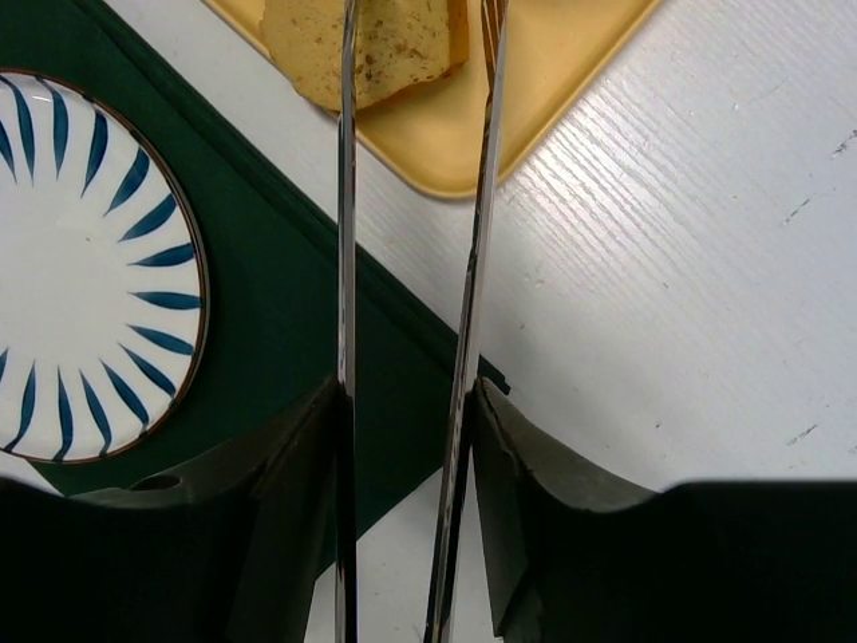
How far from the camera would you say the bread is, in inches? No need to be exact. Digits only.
8
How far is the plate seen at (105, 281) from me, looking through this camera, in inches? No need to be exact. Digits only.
11
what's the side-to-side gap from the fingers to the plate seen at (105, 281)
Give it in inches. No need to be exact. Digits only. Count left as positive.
6
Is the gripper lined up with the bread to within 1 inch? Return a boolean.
false
